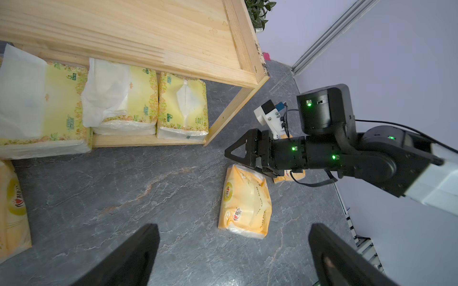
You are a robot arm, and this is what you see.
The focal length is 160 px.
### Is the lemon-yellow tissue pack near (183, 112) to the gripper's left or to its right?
Left

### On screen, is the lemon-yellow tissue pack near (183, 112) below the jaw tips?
No

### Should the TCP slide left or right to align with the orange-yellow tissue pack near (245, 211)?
Right

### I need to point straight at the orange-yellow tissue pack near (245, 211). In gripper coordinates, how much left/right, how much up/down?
0.030 metres right, then 0.169 metres down

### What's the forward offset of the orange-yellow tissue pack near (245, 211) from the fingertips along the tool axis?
0.159 metres

